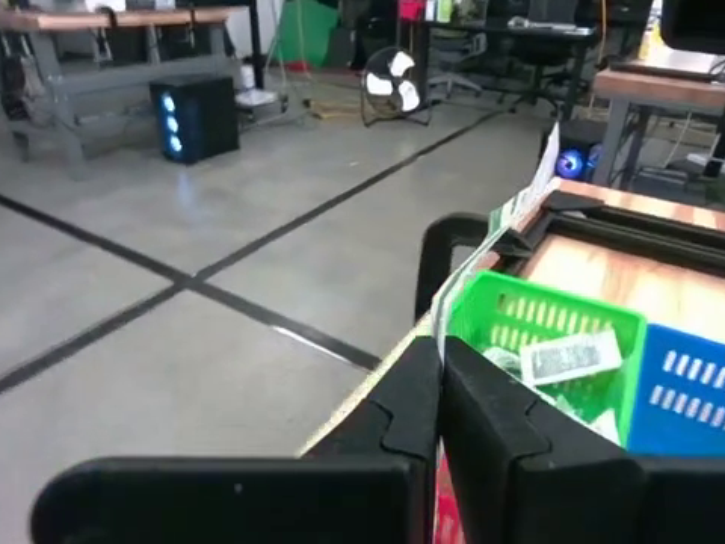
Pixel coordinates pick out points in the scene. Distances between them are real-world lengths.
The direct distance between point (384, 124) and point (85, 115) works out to 2.14 m.
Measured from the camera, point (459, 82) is 4.57 m away.
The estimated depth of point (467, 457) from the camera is 0.08 m.
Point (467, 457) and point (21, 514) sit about 1.43 m from each other.
